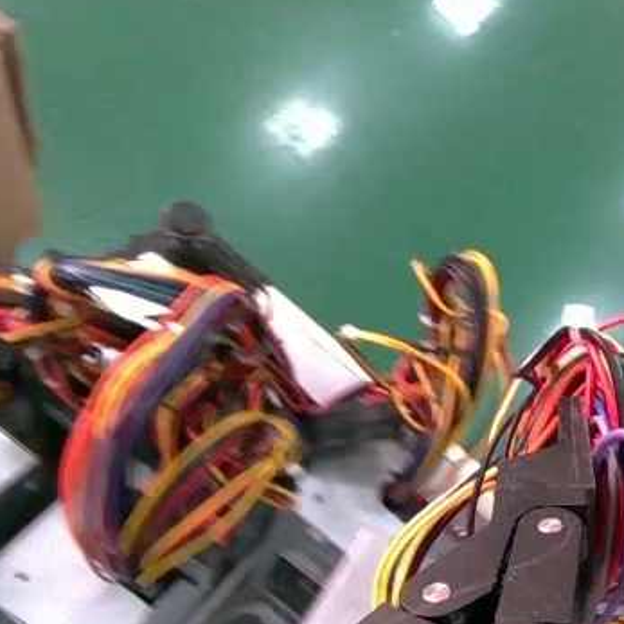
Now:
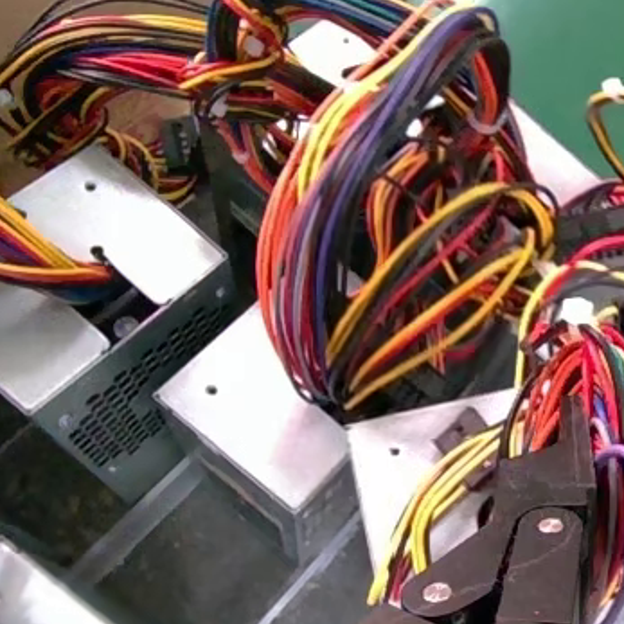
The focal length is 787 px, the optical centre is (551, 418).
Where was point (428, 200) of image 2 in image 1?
[204, 419]
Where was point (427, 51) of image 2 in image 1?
[194, 325]
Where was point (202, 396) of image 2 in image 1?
[10, 580]
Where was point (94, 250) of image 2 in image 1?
out of view
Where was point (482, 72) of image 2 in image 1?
[243, 324]
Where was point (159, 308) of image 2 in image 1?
out of view
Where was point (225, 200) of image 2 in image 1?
[39, 403]
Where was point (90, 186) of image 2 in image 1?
out of view
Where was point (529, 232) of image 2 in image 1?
[283, 442]
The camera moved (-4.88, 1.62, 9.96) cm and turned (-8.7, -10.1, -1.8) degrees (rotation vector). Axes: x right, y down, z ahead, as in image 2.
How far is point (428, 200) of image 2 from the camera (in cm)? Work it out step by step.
Same point in image 1: (204, 419)
Lens distortion: small
Corrected for the turn = (204, 419) rotated by (8.7, 10.1, 1.8) degrees = (358, 293)
Disparity in y = 293 - 200 = 93 px
Pixels from centre = 293 - 418 = -125 px
Depth = (focal length · move down - pixels from centre · move ahead) / disparity = (787 · 1.62 - (-125) · 9.96) / 93 = (1274.94 - (-1245)) / 93 = 2519.94 / 93 = 27.1 cm
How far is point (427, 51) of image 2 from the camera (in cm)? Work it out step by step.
Same point in image 1: (194, 325)
Lens distortion: small
Corrected for the turn = (194, 325) rotated by (8.7, 10.1, 1.8) degrees = (347, 201)
Disparity in y = 201 - 51 = 150 px
Pixels from centre = 201 - 418 = -217 px
Depth = (focal length · move down - pixels from centre · move ahead) / disparity = (787 · 1.62 - (-217) · 9.96) / 150 = (1274.94 - (-2161.32)) / 150 = 3436.26 / 150 = 22.9 cm
